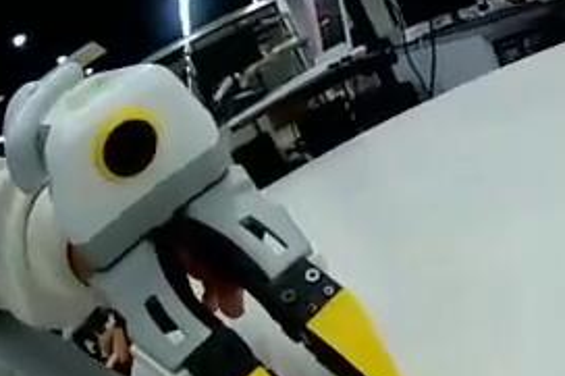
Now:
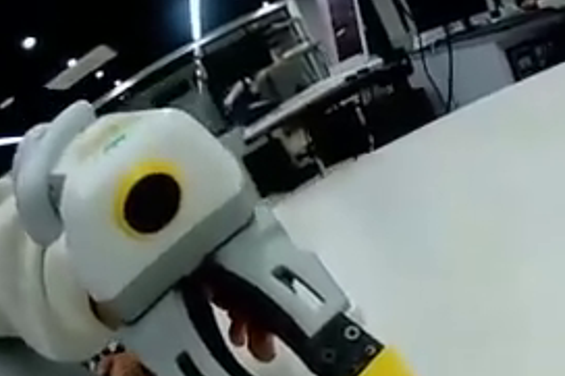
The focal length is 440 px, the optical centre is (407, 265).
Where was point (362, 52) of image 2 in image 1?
[345, 41]
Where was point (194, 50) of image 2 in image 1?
[183, 47]
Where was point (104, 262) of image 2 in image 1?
[82, 205]
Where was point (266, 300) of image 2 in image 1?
[234, 247]
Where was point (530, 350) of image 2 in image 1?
[498, 307]
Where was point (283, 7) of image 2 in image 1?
[272, 3]
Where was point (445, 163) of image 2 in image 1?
[425, 143]
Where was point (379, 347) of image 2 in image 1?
[337, 288]
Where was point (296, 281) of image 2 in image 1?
[263, 232]
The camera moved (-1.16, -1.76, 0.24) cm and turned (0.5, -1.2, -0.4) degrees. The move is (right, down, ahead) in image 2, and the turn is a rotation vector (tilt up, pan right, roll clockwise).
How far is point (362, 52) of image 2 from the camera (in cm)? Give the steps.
In image 1: (345, 41)
Lens distortion: too large to triangulate
Depth ≈ 69.2 cm
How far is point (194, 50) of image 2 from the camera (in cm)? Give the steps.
In image 1: (183, 47)
Lens distortion: too large to triangulate
Depth ≈ 444.7 cm
